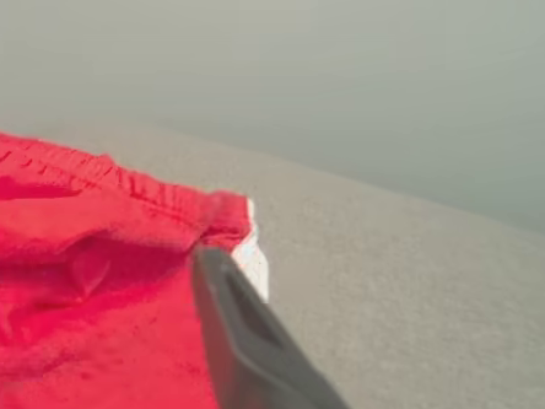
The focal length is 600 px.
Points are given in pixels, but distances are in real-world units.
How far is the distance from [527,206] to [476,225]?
338 mm

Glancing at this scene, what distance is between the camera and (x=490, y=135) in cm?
74.0

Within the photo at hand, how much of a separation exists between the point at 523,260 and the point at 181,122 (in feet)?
1.381

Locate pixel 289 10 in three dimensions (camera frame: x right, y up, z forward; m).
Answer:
(0.015, 0.205, 0.674)

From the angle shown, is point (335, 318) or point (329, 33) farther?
point (329, 33)

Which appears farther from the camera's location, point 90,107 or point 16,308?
point 90,107

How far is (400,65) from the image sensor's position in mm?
701

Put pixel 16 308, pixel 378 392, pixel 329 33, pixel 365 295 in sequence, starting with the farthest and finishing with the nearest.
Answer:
1. pixel 329 33
2. pixel 365 295
3. pixel 378 392
4. pixel 16 308

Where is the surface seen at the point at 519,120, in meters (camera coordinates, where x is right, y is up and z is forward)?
(0.247, 0.087, 0.729)

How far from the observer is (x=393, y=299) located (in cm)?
37.1

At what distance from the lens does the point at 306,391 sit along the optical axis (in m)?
0.078

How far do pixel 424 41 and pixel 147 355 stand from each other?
539 mm

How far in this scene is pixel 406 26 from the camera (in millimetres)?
679

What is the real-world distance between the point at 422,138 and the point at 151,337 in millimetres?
558

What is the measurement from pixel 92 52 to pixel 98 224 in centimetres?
53.0

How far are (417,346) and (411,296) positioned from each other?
4.2 centimetres

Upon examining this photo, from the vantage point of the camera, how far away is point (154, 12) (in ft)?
2.223

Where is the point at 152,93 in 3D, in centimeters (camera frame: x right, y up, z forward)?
(-14.2, 13.6, 73.2)

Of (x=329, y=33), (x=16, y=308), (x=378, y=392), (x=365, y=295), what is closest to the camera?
(x=16, y=308)

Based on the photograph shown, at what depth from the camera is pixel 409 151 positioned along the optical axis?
755 mm

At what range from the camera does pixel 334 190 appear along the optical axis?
46.5 centimetres

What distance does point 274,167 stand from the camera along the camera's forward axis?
47.3 centimetres

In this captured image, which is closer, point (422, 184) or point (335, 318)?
point (335, 318)
